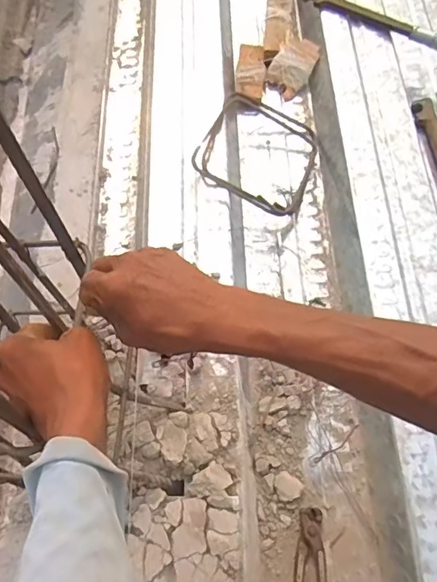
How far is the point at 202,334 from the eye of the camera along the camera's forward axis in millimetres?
365

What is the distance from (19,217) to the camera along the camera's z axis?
164.5 centimetres

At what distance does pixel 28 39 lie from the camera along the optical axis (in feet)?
6.713

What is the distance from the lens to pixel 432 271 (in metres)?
0.763

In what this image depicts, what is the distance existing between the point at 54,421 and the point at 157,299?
112 mm

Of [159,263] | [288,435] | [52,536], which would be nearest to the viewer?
[52,536]

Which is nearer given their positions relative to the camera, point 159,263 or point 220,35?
point 159,263

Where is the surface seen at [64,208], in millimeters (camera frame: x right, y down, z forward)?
(-264, -142, 868)

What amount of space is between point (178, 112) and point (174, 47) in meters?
0.192

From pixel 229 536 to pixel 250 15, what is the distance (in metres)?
1.088

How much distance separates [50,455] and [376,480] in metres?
0.497

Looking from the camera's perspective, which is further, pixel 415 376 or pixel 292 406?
pixel 292 406

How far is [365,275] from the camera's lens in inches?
30.02

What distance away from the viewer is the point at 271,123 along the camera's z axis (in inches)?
38.76

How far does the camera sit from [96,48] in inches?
41.82

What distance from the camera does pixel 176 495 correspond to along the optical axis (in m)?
0.602

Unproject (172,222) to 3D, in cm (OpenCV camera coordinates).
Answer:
(-7.3, -10.8, 80.4)

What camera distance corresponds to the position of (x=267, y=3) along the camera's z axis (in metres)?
1.164

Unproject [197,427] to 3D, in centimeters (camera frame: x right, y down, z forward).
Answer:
(-2.6, 17.2, 62.7)

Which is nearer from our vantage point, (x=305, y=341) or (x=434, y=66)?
(x=305, y=341)

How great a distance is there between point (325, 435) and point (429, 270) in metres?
0.293

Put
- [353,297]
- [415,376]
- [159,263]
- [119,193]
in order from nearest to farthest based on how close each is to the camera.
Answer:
1. [415,376]
2. [159,263]
3. [353,297]
4. [119,193]

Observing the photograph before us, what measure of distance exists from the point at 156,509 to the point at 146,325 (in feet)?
1.042
